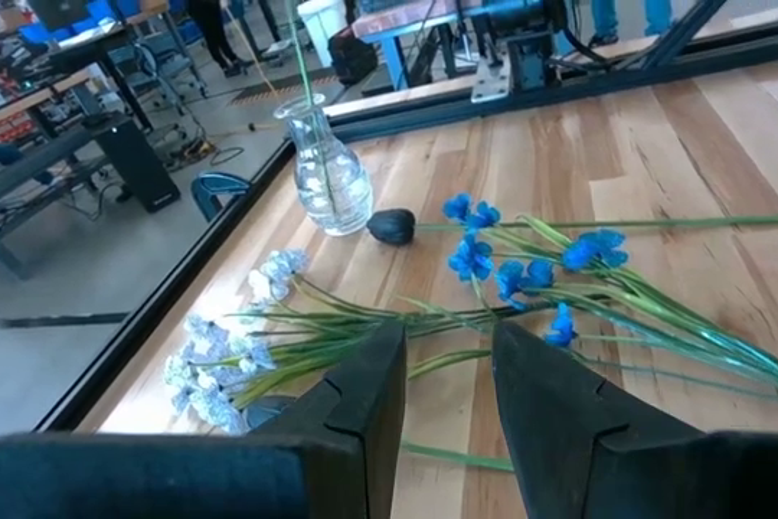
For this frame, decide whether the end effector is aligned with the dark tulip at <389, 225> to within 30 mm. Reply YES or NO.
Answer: NO
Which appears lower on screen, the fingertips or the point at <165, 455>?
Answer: the point at <165, 455>
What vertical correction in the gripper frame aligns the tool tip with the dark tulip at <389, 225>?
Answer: 59 mm down
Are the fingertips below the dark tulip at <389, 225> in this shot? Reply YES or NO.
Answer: YES
